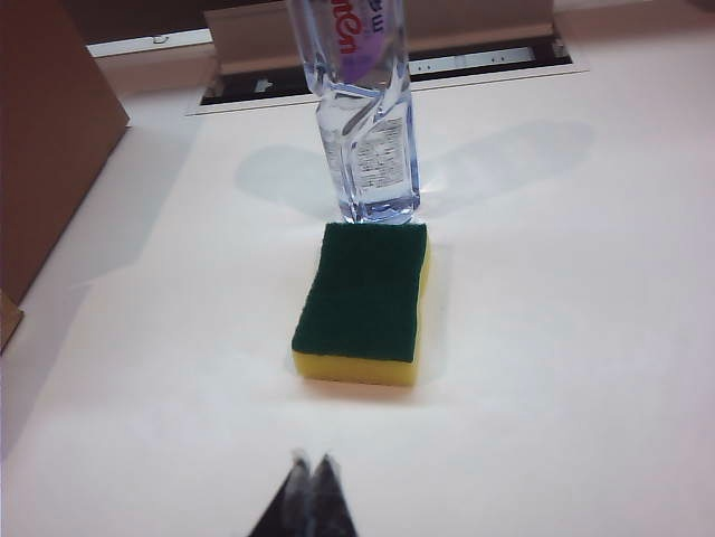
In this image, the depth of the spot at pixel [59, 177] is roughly 41.6 cm.
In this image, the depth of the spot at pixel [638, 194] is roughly 35.8 cm.
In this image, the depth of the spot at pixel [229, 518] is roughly 25.6 cm.
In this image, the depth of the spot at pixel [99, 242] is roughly 40.6 cm.
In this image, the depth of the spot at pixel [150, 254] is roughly 39.0 cm.
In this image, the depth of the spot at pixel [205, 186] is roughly 43.6 cm.
